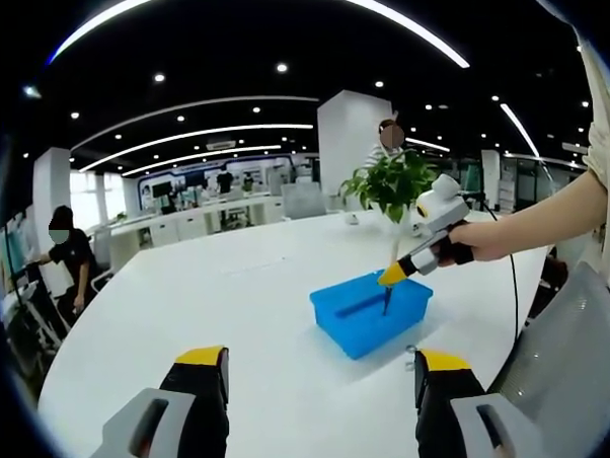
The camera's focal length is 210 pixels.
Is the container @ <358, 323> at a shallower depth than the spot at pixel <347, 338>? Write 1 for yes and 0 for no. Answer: 0
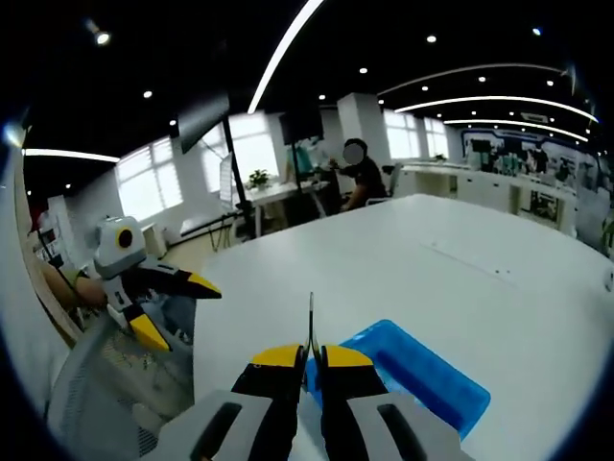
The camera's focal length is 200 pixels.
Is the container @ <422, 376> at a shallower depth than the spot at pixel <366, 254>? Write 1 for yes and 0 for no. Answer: 1
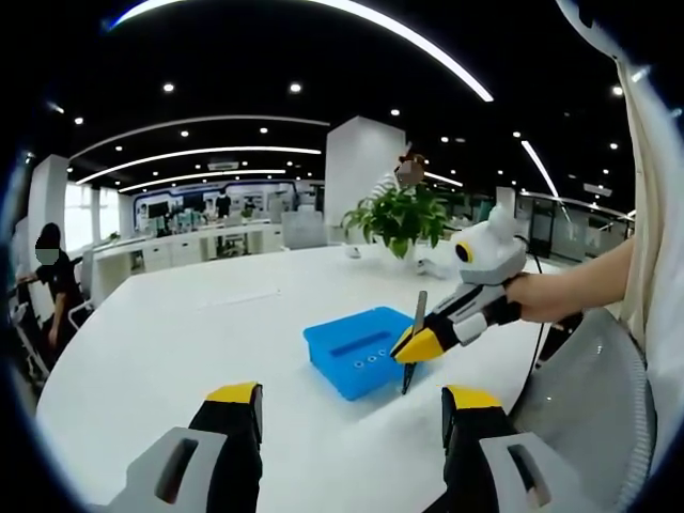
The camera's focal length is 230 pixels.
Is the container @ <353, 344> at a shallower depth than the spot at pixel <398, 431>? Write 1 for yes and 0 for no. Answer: 0
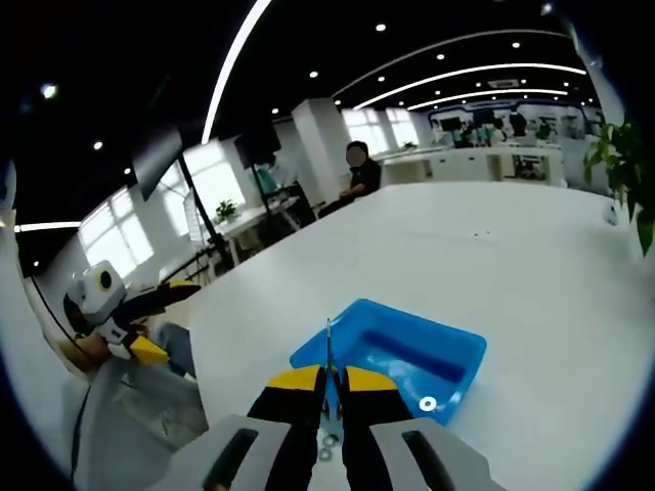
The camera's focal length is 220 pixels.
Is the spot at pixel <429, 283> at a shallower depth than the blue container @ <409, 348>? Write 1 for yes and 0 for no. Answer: 0
